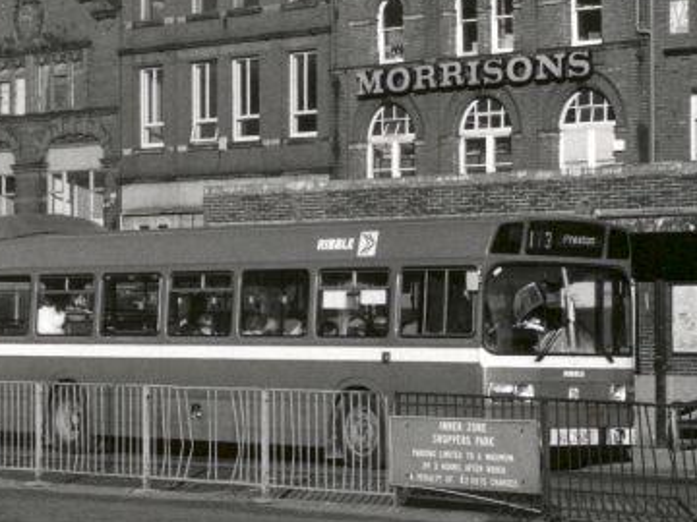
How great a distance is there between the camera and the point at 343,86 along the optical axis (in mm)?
56167

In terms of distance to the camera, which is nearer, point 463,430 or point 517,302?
point 463,430

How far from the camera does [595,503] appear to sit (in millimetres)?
18755

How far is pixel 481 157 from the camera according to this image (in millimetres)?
53551

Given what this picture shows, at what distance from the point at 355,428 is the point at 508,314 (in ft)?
13.4

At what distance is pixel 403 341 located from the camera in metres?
25.3

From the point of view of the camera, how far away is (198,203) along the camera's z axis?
59.6m

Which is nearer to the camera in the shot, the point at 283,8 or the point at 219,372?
the point at 219,372

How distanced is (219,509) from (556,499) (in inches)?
146

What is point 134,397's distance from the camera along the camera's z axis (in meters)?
24.6

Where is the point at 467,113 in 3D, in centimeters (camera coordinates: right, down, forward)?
(301, -375, 5360)

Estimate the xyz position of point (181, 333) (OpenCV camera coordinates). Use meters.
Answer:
(-2.20, 0.95, 27.78)

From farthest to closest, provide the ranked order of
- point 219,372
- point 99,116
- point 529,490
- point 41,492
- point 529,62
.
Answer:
point 99,116, point 529,62, point 219,372, point 41,492, point 529,490

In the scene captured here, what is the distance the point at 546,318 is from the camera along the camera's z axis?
82.3ft

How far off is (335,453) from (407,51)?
3457 centimetres

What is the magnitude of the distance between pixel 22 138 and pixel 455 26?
17.5m

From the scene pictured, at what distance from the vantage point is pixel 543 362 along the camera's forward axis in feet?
81.4

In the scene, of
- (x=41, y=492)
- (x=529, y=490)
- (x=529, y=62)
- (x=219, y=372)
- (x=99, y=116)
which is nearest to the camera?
(x=529, y=490)

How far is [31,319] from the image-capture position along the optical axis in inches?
1182

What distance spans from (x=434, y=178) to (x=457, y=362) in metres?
11.4

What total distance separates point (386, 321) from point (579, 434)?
6902 mm

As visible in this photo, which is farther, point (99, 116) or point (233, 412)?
point (99, 116)

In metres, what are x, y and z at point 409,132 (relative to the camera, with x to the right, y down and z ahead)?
(1.58, -3.34, 54.88)
